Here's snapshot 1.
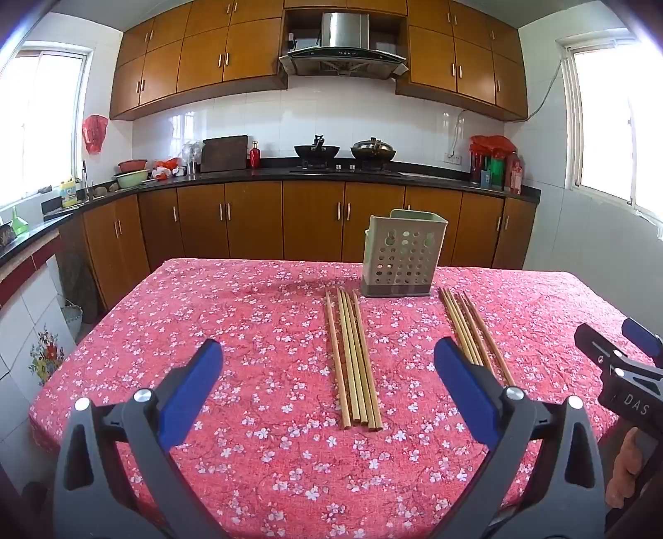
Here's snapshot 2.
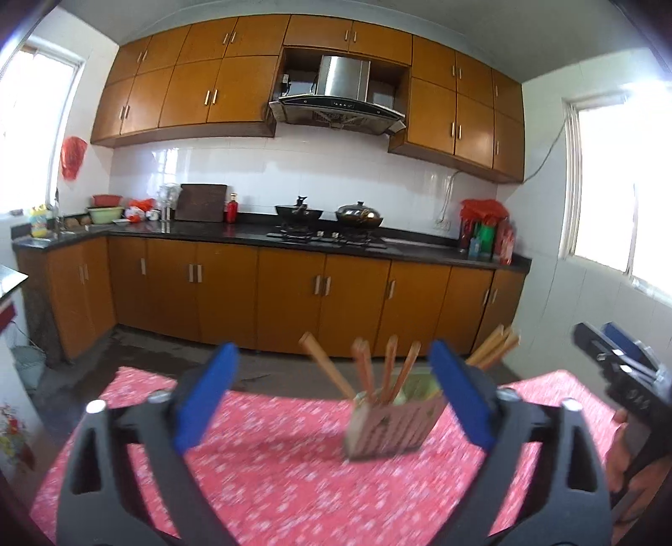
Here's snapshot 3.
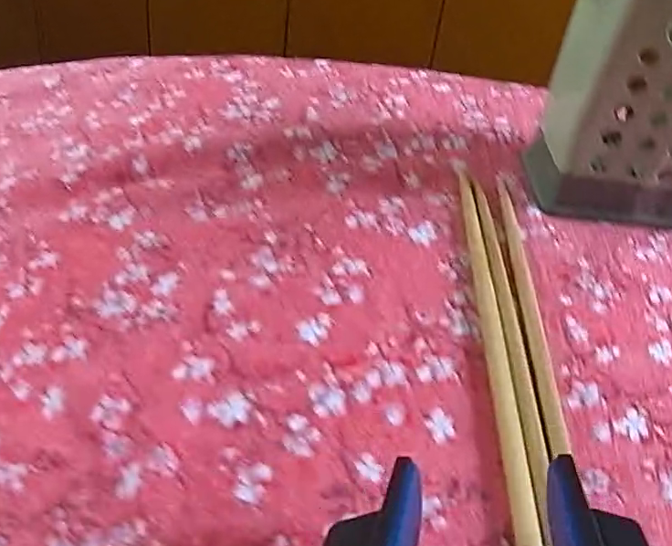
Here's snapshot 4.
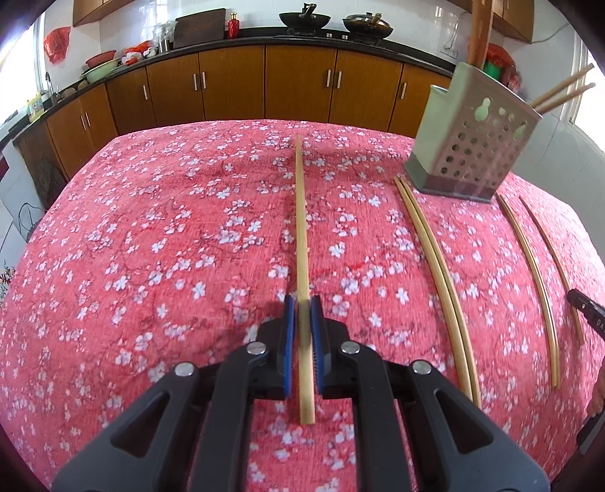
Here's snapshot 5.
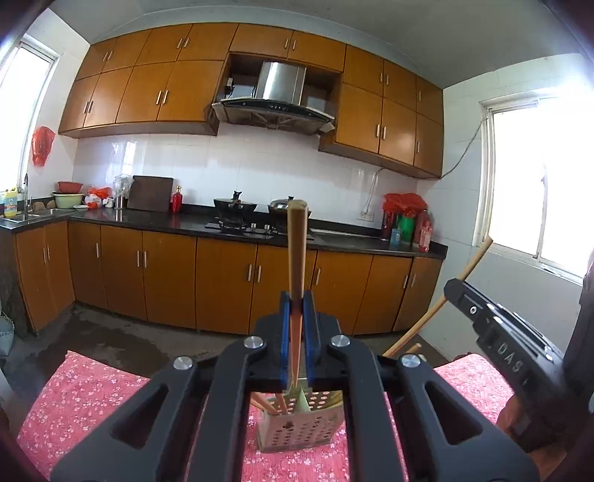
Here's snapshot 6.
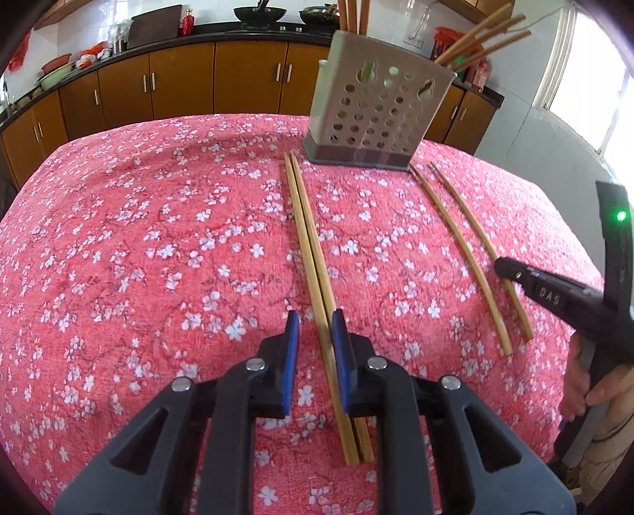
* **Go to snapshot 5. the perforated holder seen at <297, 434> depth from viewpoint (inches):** 10.1
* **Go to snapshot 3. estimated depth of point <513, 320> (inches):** 7.6
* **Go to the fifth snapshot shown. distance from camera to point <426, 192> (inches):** 78.7
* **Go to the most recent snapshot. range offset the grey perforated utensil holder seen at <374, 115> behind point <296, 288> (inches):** 2.3
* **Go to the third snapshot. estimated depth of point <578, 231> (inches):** 9.5
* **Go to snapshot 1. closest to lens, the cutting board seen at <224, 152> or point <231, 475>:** point <231, 475>
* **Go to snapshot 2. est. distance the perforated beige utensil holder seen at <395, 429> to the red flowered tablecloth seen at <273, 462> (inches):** 7.3
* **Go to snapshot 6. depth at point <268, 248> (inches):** 6.5
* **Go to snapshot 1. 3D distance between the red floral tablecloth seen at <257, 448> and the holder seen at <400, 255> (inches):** 13.7
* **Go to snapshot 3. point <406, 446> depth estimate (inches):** 6.3
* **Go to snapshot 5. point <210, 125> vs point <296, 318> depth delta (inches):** 52.4
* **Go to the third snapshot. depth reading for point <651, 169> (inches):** 9.0
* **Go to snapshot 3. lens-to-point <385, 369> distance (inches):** 7.2
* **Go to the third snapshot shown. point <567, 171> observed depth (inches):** 9.3
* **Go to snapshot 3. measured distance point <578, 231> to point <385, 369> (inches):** 4.9
